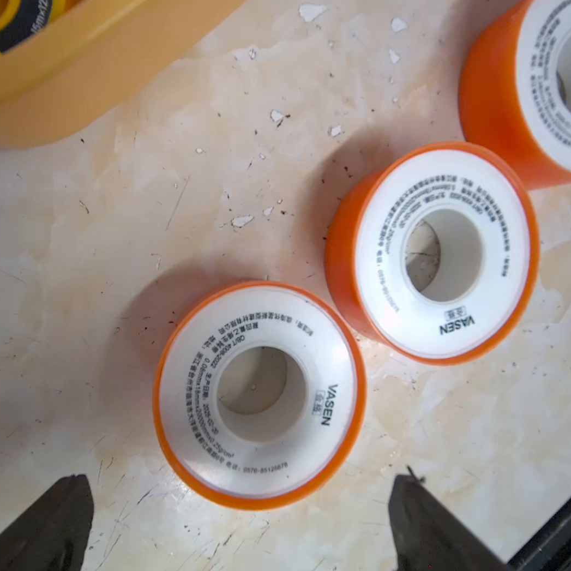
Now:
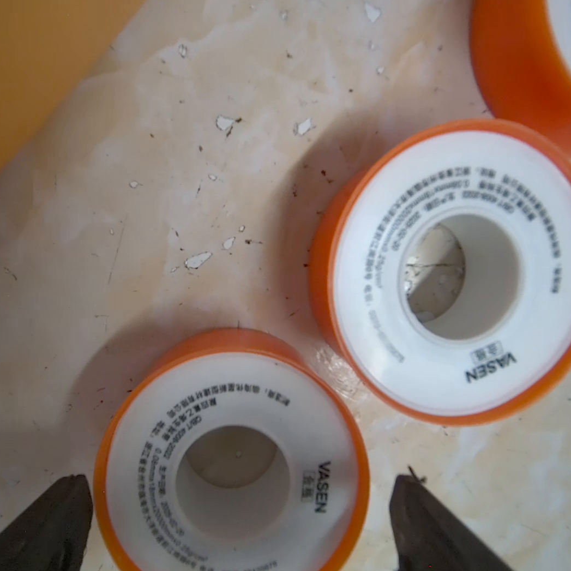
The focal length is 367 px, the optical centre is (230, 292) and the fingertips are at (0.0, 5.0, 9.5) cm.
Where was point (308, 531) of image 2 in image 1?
[314, 440]
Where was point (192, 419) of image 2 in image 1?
[237, 337]
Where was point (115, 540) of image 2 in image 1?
[162, 433]
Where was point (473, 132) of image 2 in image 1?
[461, 151]
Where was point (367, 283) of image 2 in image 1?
[380, 249]
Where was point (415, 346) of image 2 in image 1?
[407, 301]
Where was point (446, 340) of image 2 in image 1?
[429, 300]
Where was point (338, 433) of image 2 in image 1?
[346, 363]
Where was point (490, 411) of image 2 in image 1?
[454, 357]
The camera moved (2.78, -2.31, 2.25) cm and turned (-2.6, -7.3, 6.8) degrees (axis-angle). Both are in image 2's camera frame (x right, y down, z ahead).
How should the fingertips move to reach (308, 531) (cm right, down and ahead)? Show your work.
Match in image 1: (314, 440)
Lens distortion: small
Without the rotation = (314, 440) rotated by (2.6, 7.3, -6.8) degrees = (380, 413)
Parallax in y = 413 − 531 = -118 px
Pixels from centre = 413 − 292 = 121 px
Depth = (focal length × move down − pixels from centre × move ahead) / parallax = (367 × (-2.31) − 121 × 2.25) / (-118) = (-847.77 − 272.25) / (-118) = -1120.02 / (-118) = 9.5 cm
Right of the camera ≈ 2.0 cm
Down from the camera ≈ 5.8 cm
From the fingertips = (right, down, depth) − fingertips = (2.0, 5.8, 9.5) − (0.0, 5.0, 9.5) = (2.0, 0.8, 0.0) cm
Between the fingers? maybe
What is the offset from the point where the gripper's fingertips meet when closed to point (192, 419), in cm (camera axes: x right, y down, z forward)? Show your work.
Match in image 1: (237, 337)
Lens distortion: small
Without the rotation = (237, 337) rotated by (2.6, 7.3, -6.8) degrees = (288, 317)
Parallax in y = 317 − 419 = -102 px
Pixels from centre = 317 − 292 = 25 px
Depth = (focal length × move down − pixels from centre × move ahead) / parallax = (367 × (-2.31) − 25 × 2.25) / (-102) = (-847.77 − 56.25) / (-102) = -904.02 / (-102) = 8.9 cm
Right of the camera ≈ -0.9 cm
Down from the camera ≈ 2.9 cm
From the fingertips = (right, down, depth) − fingertips = (-0.9, 2.9, 8.9) − (0.0, 5.0, 9.5) = (-0.9, -2.1, -0.6) cm
Between the fingers? no
